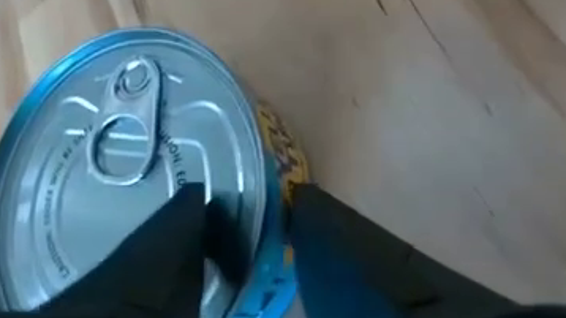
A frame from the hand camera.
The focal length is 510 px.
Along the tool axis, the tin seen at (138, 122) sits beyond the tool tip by 0.5 inches.
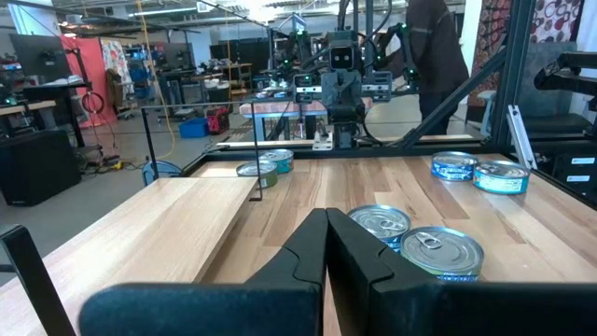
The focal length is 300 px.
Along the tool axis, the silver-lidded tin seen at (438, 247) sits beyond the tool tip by 7.7 inches.
